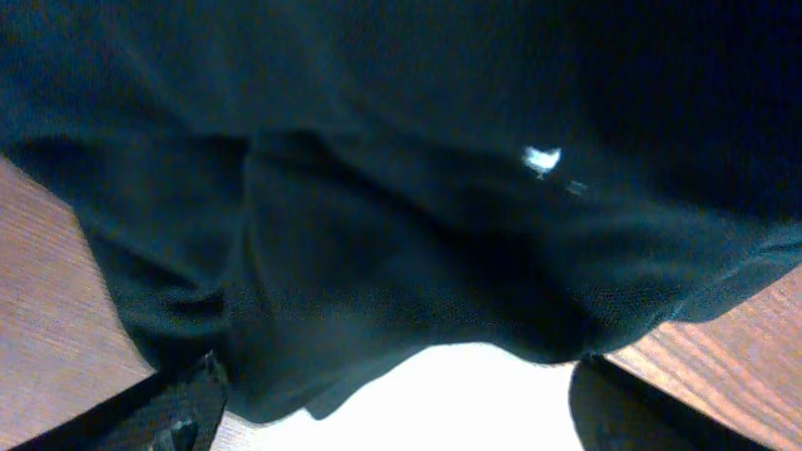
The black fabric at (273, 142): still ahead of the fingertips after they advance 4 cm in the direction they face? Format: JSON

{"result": false}

